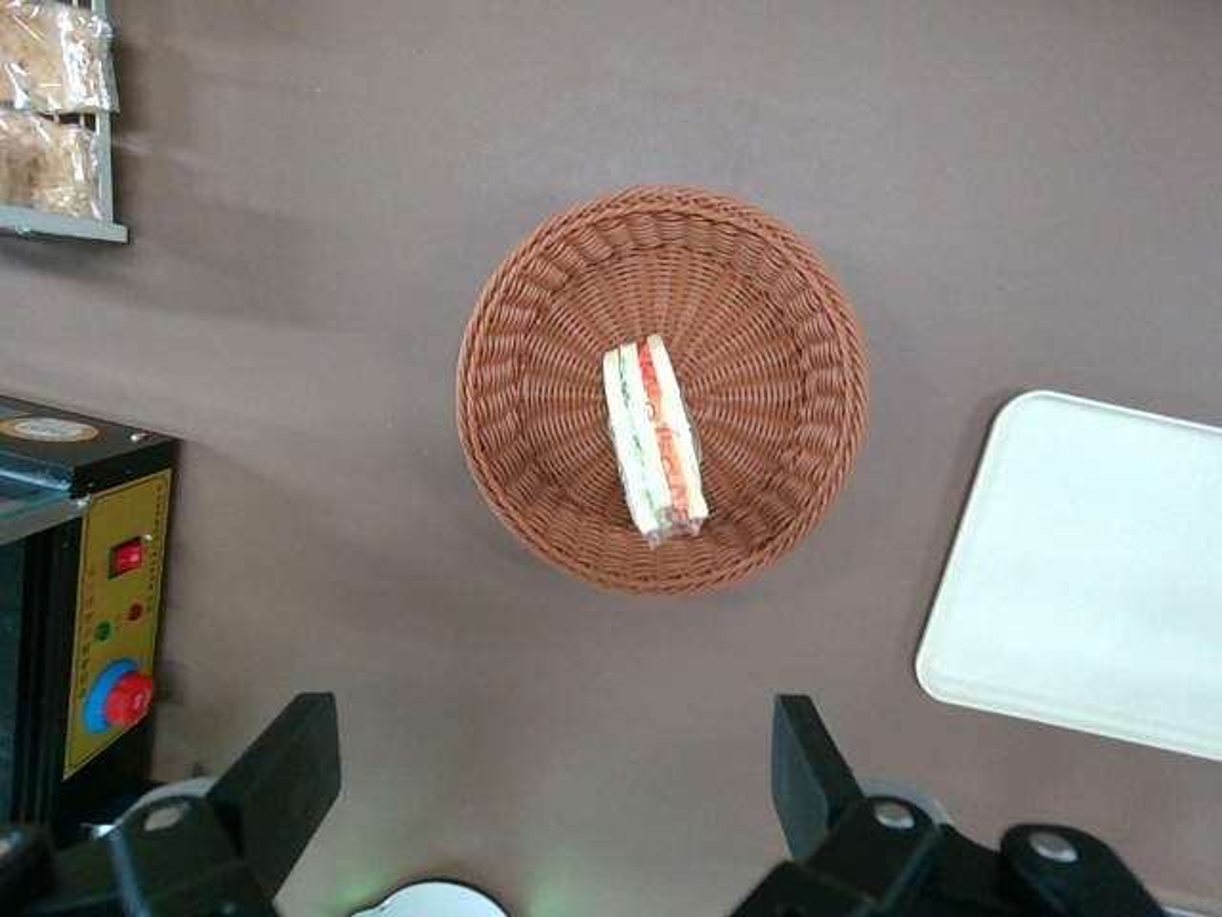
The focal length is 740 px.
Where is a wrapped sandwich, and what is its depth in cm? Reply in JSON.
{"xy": [653, 438], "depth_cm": 49.8}
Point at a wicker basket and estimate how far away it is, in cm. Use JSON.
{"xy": [781, 363], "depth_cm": 55.9}
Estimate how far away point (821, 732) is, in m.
0.131
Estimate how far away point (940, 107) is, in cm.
52.8
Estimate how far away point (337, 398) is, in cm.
59.7
